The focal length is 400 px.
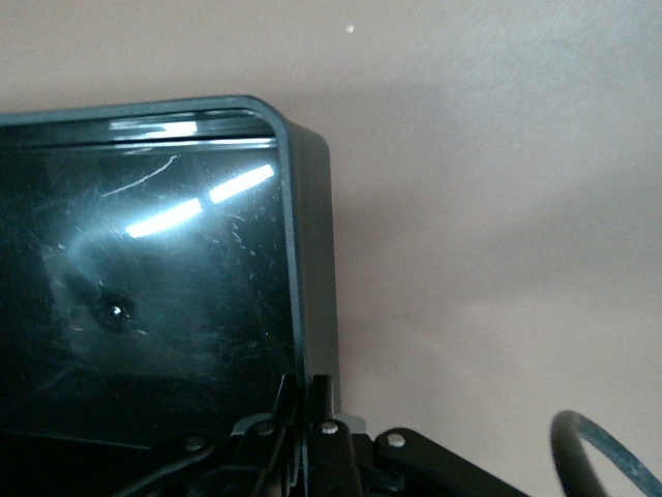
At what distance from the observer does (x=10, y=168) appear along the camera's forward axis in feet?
0.779

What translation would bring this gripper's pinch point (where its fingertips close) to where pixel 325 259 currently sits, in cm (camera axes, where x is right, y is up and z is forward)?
(0.7, 5.6, 0.9)

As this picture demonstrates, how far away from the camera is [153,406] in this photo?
266 mm

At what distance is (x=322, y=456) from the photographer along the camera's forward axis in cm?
10.1

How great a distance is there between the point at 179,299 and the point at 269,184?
3.63 inches

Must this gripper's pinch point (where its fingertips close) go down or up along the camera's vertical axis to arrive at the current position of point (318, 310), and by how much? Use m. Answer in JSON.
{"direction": "up", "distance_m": 0.036}

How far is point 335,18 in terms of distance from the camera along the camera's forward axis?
219mm

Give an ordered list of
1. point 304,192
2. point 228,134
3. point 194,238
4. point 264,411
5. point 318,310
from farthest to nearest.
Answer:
1. point 264,411
2. point 194,238
3. point 228,134
4. point 318,310
5. point 304,192

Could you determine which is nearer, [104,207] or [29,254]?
[104,207]

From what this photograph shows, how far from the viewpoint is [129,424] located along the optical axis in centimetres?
27.4

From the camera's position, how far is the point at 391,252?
0.244 m

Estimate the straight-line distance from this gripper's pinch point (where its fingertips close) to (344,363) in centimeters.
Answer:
10.4

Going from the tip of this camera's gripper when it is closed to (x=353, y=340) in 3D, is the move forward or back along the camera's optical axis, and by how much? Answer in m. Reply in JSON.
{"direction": "forward", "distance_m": 0.095}

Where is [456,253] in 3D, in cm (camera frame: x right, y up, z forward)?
(7.3, -0.2, 23.8)

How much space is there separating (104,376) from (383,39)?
0.906 feet

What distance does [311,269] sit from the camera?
141 millimetres

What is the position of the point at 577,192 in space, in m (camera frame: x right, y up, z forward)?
(0.134, 0.032, 0.219)

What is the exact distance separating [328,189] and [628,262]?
176mm

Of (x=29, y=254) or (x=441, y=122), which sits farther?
(x=29, y=254)

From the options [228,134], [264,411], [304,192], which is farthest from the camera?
[264,411]

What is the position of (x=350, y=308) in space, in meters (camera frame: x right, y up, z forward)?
(0.010, -0.037, 0.254)

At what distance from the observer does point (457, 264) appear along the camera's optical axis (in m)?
0.239

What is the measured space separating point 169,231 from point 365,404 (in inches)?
6.65

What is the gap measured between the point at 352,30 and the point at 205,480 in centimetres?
22.0

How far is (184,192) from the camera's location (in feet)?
0.725

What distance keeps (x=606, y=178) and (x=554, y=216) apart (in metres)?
0.032

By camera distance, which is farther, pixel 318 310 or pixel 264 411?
pixel 264 411
